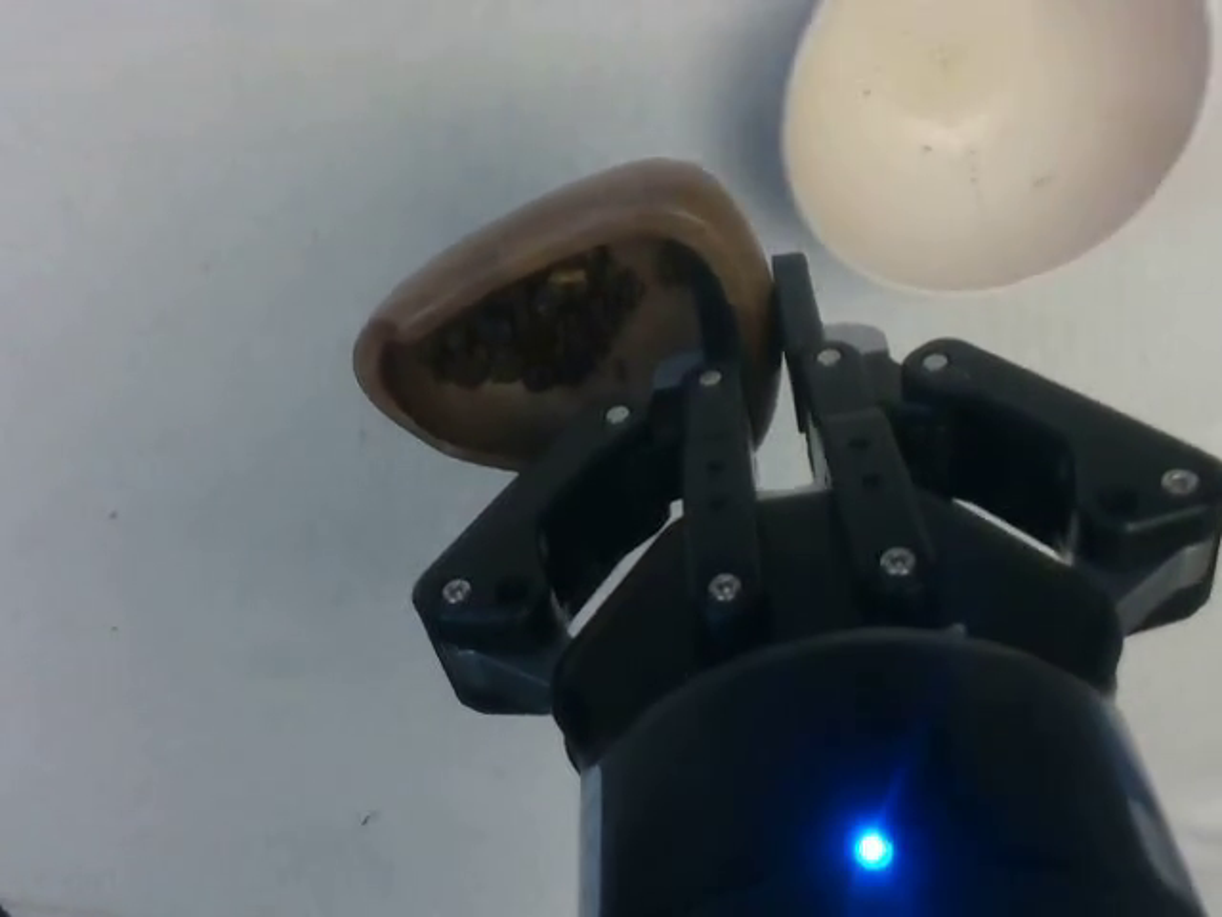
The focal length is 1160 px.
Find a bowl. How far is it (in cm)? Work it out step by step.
Location: (976, 132)
Endpoints: (783, 146), (1184, 146)
Size in pixels = 1184 − 783 = 401 px
True size ≈ 12.4 cm
Depth = focal length × true size / size in pixels = 1160 × 12.4 / 401 = 35.9 cm
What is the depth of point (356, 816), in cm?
61.9
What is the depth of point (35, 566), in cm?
52.2
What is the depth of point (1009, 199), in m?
0.387
